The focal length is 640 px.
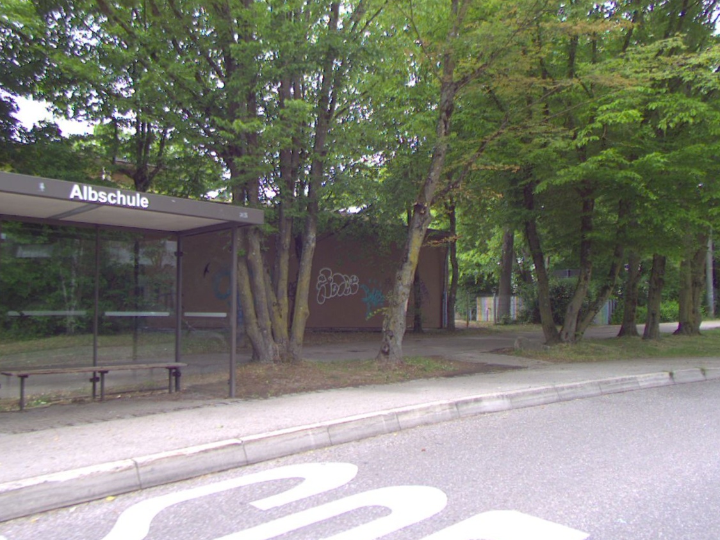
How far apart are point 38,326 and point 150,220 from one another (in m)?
6.69

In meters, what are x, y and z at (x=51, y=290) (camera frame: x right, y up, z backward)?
(-6.86, -0.44, -13.37)

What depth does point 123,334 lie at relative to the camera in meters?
14.6

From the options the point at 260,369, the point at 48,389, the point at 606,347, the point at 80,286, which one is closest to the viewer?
the point at 48,389

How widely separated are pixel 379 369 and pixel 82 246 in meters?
9.81

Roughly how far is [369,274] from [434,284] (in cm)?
350

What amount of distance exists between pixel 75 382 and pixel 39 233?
575 cm

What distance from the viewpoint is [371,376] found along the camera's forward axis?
9.90 m

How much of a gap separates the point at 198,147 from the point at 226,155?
0.61 m

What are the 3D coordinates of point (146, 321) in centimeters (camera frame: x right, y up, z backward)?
(-531, -125, -1527)

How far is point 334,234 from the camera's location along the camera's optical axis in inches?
719

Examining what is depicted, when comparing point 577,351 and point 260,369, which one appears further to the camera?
point 577,351

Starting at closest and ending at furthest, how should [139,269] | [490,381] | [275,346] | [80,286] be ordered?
[490,381], [275,346], [80,286], [139,269]

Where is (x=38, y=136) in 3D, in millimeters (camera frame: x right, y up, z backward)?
(-6819, 2731, -12721)

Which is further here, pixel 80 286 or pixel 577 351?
pixel 577 351

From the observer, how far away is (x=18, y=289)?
12619 millimetres

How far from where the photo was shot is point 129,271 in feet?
47.2

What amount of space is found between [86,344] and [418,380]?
7.72m

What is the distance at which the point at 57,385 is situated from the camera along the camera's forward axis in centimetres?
852

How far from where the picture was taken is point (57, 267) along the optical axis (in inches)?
514

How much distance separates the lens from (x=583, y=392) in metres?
8.97

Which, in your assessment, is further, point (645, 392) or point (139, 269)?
point (139, 269)

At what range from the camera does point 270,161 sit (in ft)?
34.8
